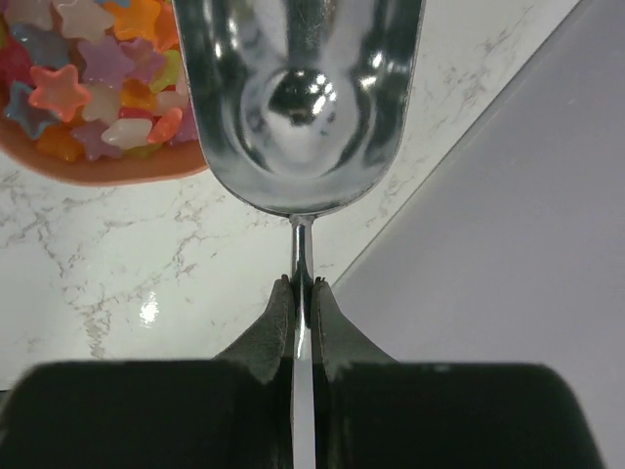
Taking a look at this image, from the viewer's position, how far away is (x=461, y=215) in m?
0.339

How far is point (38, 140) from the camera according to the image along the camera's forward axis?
6.21 inches

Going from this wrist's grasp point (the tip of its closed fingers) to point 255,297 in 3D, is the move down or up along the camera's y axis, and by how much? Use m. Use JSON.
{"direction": "down", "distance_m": 0.036}

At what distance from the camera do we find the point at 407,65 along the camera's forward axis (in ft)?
0.340

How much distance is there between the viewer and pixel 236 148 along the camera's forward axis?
11.1cm

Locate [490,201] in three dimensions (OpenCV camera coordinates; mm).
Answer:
(152, -29, 322)

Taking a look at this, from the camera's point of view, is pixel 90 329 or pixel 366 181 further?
pixel 90 329

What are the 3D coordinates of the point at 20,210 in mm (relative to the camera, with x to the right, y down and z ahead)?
(-162, -14, 211)

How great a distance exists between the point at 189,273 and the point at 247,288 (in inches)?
2.26

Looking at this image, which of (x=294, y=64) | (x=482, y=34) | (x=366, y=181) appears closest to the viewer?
(x=294, y=64)

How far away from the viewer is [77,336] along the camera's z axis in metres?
0.301

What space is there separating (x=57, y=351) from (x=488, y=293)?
0.354m

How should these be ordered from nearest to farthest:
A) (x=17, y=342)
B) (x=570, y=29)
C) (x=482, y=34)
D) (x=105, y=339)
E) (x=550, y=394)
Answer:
(x=550, y=394), (x=482, y=34), (x=570, y=29), (x=17, y=342), (x=105, y=339)

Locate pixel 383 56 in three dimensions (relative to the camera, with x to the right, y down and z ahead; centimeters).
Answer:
(1.9, -4.7, 10.0)

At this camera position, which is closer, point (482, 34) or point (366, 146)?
point (366, 146)

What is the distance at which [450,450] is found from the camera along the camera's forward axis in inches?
1.18

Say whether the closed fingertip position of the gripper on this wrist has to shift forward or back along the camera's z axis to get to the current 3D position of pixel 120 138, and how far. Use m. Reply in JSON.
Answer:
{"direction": "forward", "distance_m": 0.022}

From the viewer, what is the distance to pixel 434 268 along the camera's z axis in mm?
356

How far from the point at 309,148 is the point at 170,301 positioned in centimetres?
24.4

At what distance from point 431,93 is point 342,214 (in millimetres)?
110

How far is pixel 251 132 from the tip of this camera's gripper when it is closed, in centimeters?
6.6

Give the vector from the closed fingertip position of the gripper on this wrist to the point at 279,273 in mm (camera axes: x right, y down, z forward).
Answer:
(-25, 12, 186)

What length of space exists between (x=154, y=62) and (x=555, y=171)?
0.282 m

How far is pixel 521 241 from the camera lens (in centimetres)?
29.8

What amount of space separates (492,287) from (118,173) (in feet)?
0.927

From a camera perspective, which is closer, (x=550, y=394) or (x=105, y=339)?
(x=550, y=394)

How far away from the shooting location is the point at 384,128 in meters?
0.112
